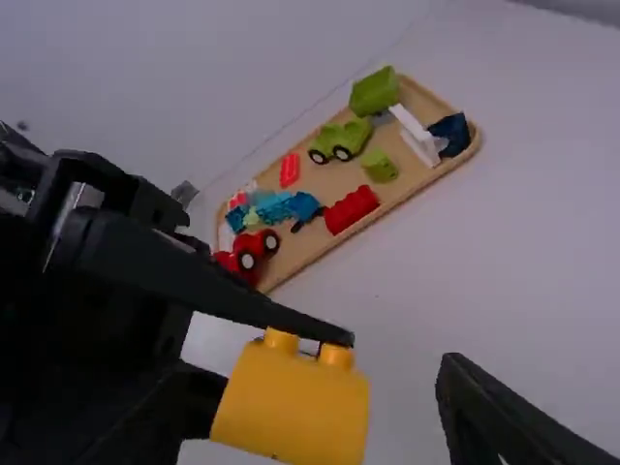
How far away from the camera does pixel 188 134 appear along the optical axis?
29.11 inches

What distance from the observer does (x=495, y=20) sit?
1.762 ft

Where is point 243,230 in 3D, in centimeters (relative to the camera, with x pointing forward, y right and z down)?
(57.6, -10.2, -1.1)

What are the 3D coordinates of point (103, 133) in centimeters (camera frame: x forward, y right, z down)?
(71.2, -39.3, -19.6)

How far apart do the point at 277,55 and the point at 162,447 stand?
70.2 centimetres

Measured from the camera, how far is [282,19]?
2.111ft

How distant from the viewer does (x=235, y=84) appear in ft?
2.284

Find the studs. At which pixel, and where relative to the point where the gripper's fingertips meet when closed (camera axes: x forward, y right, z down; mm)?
(336,356), offset (4, 6, -4)

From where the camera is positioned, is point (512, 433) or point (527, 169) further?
point (527, 169)

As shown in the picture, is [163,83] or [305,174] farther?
[163,83]

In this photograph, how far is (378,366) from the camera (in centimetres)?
31.6

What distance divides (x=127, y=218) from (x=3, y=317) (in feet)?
0.145

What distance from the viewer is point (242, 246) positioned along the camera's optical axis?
0.469 metres

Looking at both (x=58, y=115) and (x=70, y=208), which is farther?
(x=58, y=115)

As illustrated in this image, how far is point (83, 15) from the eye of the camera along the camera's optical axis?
1.961 feet

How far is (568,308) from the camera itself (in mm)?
258

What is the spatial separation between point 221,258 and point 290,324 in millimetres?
377

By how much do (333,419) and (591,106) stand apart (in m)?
0.404
